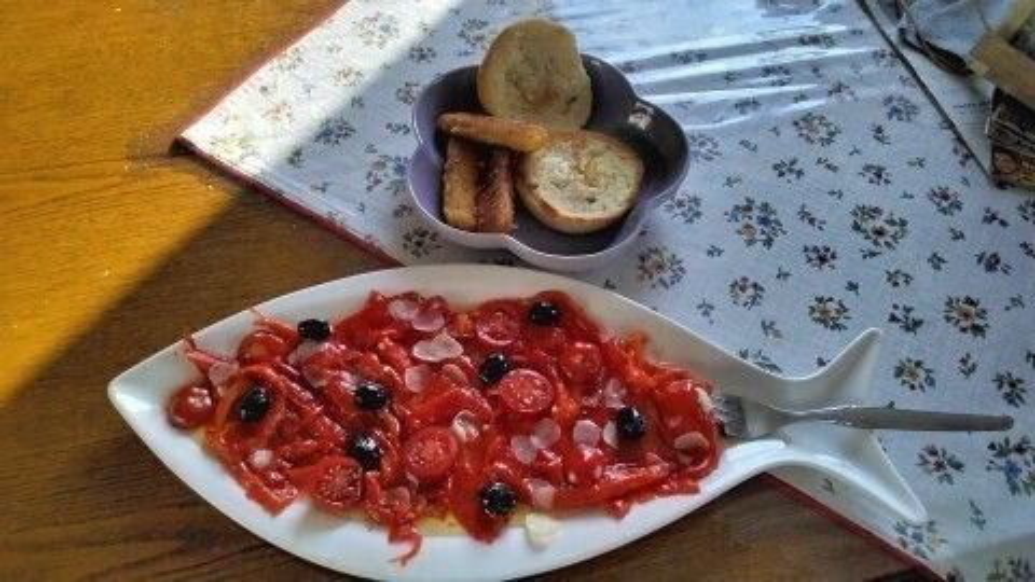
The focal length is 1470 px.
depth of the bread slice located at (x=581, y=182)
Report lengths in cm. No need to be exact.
102 cm.
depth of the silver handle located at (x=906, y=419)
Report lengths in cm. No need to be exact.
90 cm.
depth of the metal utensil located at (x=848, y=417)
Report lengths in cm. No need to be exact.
90 cm.
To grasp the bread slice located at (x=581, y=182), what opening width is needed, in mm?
86 mm.
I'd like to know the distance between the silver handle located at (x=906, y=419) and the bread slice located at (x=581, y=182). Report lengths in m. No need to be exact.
0.28 m.
